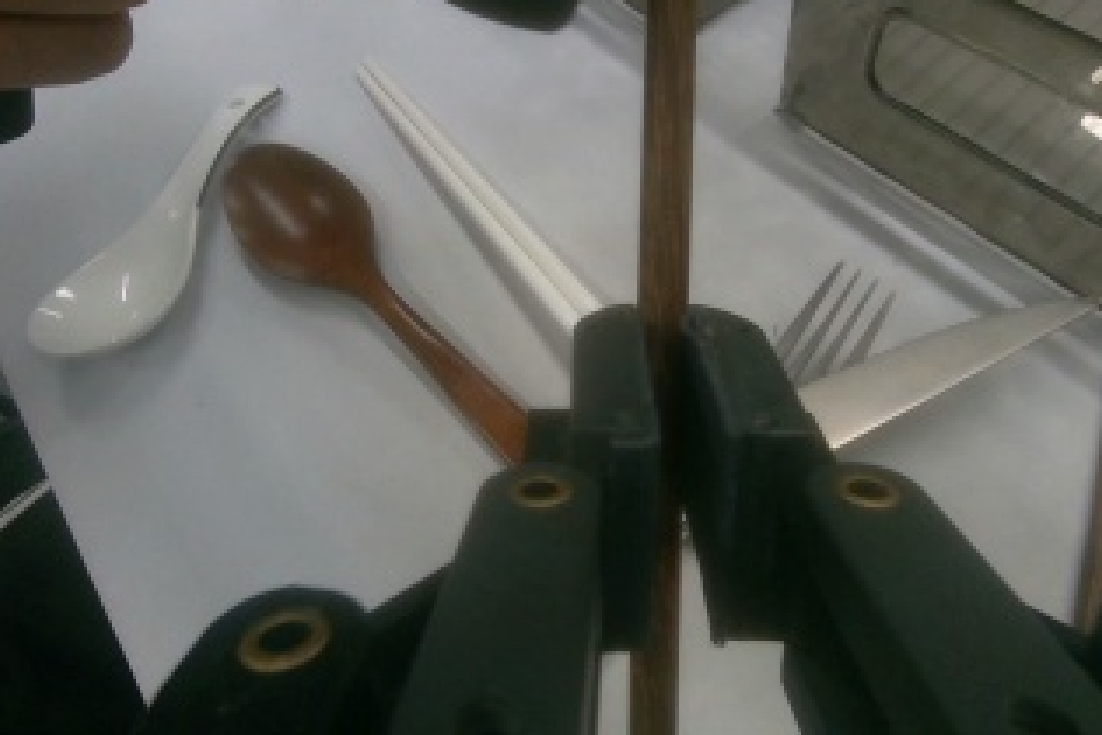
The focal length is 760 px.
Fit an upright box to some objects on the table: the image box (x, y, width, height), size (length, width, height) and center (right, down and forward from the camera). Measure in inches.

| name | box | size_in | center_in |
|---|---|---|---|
| brown wooden spoon | [224, 144, 304, 318] | [5.3, 1.5, 0.9] | [-2.1, -1.0, 9.4] |

